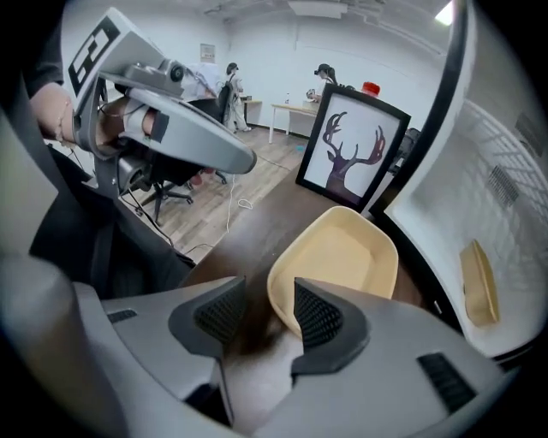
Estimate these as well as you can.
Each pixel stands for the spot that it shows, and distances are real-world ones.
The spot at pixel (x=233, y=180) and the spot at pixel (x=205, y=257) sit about 1.513 metres from each other.
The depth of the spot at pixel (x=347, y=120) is 0.173 metres.
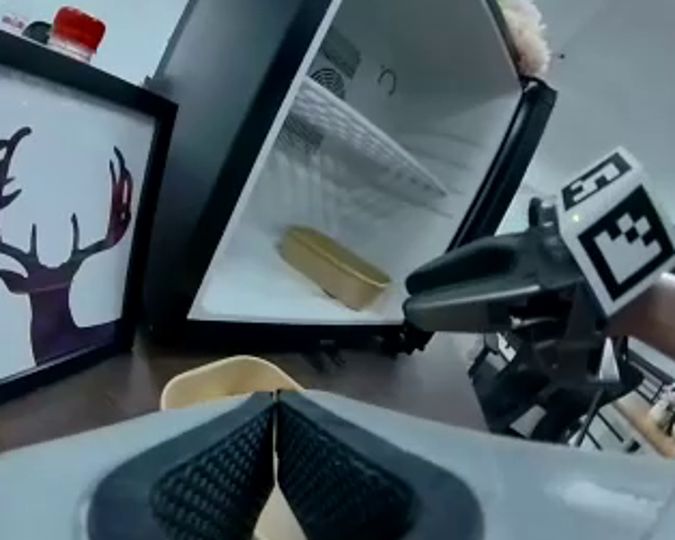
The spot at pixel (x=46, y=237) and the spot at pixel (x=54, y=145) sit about 0.054 metres from each other.
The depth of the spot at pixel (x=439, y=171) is 0.519 metres.
